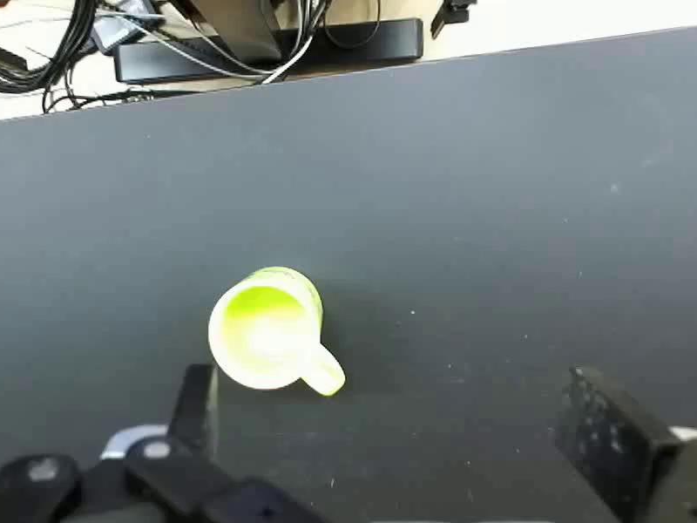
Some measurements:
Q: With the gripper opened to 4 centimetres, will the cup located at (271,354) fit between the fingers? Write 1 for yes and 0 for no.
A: 0
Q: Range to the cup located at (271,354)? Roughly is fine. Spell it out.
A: Fifty-eight centimetres
